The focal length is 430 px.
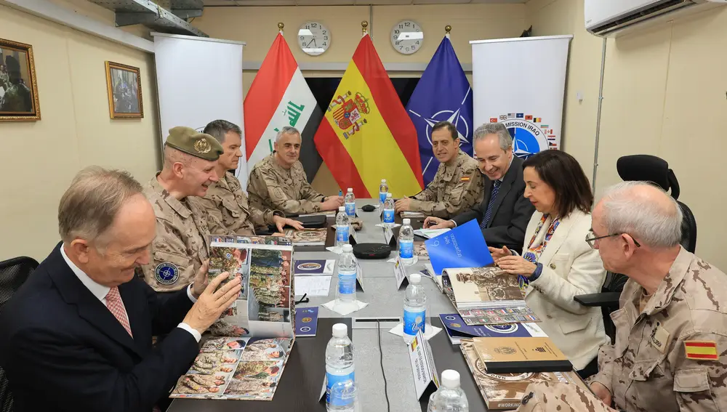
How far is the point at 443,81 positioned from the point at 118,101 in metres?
3.28

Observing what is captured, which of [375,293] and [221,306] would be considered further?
[375,293]

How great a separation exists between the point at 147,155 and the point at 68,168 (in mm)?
1311

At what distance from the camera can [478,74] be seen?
179 inches

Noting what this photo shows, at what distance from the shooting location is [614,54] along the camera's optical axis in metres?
3.45

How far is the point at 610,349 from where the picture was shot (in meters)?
1.55

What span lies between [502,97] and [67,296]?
4.21m

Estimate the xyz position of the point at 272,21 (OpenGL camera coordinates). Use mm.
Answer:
(-1084, 2212, -5207)

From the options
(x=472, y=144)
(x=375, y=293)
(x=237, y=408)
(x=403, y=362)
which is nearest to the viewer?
(x=237, y=408)

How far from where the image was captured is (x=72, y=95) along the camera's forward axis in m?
3.08

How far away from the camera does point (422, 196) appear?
3.91 meters

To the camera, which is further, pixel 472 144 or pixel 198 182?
pixel 472 144

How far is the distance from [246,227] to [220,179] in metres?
0.37

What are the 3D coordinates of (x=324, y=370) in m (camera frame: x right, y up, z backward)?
(-0.11, -0.48, -1.27)

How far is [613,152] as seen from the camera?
3463mm

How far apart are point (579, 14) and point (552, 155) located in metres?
2.79

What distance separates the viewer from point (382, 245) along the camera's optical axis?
97.8 inches

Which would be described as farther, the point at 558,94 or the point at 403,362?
the point at 558,94

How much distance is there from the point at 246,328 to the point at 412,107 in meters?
4.06

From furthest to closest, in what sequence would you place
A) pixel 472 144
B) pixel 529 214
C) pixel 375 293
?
pixel 472 144
pixel 529 214
pixel 375 293

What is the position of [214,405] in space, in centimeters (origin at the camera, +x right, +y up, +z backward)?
(-38, -52, -112)

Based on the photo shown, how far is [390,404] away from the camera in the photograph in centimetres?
112

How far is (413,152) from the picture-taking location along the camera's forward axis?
4.93 meters
